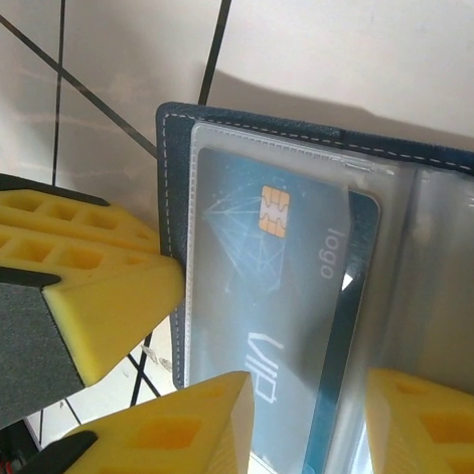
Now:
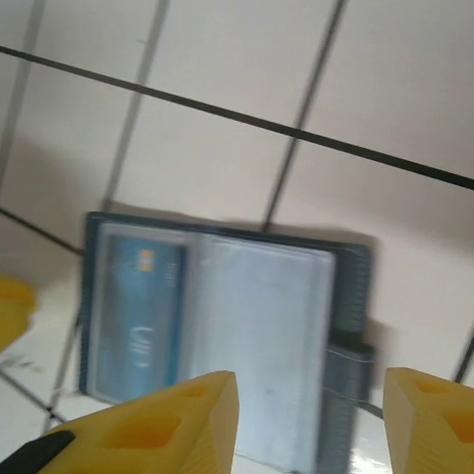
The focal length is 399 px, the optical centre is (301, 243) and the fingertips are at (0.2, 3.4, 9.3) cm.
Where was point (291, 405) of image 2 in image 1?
out of view
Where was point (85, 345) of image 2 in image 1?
[179, 331]
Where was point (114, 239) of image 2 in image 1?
[213, 157]
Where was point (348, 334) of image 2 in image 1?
out of view
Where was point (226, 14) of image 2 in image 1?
out of view
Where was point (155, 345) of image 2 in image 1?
[287, 376]
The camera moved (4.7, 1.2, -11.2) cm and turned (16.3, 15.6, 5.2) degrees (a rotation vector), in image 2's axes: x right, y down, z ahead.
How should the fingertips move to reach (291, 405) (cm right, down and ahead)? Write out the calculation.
Same point in image 1: out of view, so can't triangulate
Estimated depth ~ 16.9 cm
Right of the camera = (x - centre x) * depth / focal length = (291 - 301) * 16.9 / 399 = -0.4 cm
Down from the camera = (y - centre y) * depth / focal length = (405 - 243) * 16.9 / 399 = 6.9 cm
From the fingertips = (right, down, depth) - fingertips = (-0.4, 6.9, 16.9) - (0.2, 3.4, 9.3) = (-0.6, 3.5, 7.6) cm
Between the fingers? no
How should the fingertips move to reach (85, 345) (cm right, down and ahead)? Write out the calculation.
Same point in image 1: (179, 331)
Lens distortion: small
Corrected for the turn = (179, 331) rotated by (-16.3, -15.6, -5.2) degrees = (36, 506)
Disparity in y = 506 - 345 = 161 px
Pixels from centre = 506 - 243 = 263 px
Depth = (focal length * move down - pixels from centre * move ahead) / disparity = (399 * 1.2 - 263 * (-11.2)) / 161 = (478.8 - (-2945.6)) / 161 = 3424.4 / 161 = 21.3 cm
Right of the camera ~ -11.7 cm
Down from the camera ~ 5.5 cm
From the fingertips = (right, down, depth) - fingertips = (-11.7, 5.5, 21.3) - (0.2, 3.4, 9.3) = (-11.9, 2.1, 12.0) cm
Between the fingers? no
